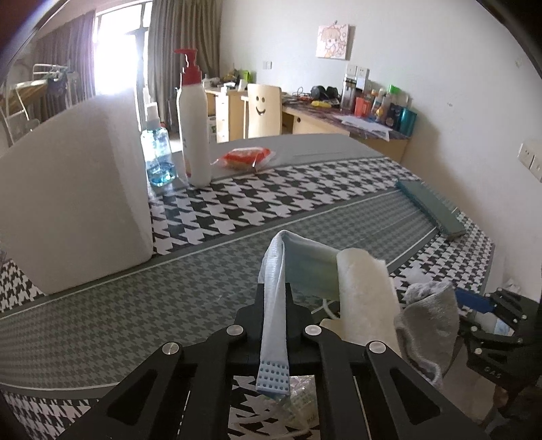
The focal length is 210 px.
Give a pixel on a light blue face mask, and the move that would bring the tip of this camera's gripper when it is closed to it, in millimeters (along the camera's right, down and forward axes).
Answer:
(272, 325), offset (0, 1, -51)

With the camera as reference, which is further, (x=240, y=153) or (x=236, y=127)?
(x=236, y=127)

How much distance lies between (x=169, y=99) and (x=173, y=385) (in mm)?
3633

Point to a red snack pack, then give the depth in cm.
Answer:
(246, 157), 31.5 cm

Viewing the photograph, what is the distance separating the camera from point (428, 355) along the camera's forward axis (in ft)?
0.39

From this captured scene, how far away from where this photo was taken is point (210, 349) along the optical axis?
6.6 cm

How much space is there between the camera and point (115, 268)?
0.535ft

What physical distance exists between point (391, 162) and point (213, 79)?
276.5cm

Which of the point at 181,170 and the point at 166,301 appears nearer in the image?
the point at 166,301

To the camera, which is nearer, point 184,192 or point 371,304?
point 371,304

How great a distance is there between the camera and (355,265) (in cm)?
12.0

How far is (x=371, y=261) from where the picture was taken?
0.437ft

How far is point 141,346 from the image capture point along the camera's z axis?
0.406 ft

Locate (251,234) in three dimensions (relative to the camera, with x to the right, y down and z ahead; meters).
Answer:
(-0.022, -0.002, 0.224)

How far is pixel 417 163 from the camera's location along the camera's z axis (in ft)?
2.94

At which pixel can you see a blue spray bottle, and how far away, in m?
(157, 158), 0.260 m

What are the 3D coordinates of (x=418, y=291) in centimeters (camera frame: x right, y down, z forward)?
(13.2, 5.0, 15.1)

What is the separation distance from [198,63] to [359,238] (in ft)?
12.36

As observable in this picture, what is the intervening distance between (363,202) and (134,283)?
1.018 ft

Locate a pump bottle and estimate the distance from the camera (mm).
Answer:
[194,135], 231 mm

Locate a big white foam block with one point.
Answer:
(75, 203)

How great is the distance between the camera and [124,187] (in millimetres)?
126

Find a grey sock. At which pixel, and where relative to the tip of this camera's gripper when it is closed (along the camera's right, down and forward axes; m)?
[430, 325], offset (0.135, 0.041, -0.003)
